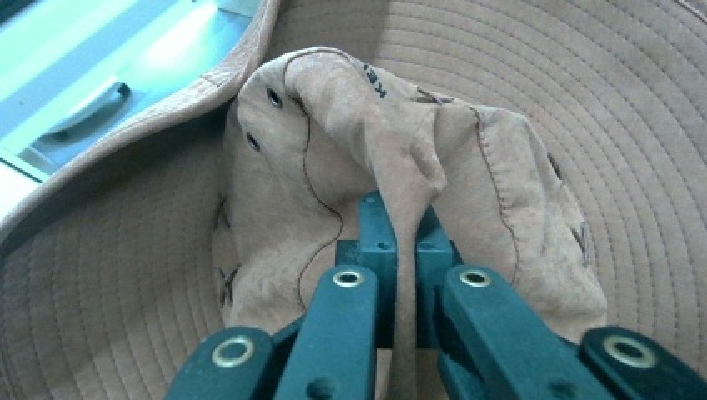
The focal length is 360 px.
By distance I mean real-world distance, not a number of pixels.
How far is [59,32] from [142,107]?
565 mm

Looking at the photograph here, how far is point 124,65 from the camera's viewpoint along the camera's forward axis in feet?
4.147

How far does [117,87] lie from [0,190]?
807 mm

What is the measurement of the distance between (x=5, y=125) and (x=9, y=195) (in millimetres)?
211

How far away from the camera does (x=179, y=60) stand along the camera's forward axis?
1.764 m

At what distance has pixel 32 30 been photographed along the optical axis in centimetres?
103.2

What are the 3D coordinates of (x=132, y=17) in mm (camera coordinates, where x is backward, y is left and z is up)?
(-1210, 746, 617)

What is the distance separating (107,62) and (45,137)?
74.7 centimetres

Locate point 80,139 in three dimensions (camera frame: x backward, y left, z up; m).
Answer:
(-1.606, 1.221, 0.274)

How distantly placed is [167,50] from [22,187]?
3.312ft

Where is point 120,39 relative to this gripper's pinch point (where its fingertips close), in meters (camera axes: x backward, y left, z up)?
(-1.100, 0.797, 0.553)

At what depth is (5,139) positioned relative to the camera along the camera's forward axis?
1.092m

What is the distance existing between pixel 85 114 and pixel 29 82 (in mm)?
561

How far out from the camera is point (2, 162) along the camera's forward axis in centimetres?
108.5

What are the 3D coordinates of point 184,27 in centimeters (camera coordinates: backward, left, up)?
(-190.4, 89.8, 91.7)

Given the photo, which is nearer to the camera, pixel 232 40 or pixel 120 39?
pixel 120 39

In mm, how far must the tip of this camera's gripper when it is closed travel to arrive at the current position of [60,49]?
1424

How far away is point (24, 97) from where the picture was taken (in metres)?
1.087

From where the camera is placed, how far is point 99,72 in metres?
1.215

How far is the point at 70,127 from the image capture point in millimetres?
1655

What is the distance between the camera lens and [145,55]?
183.2 centimetres

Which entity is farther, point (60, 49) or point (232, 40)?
point (232, 40)
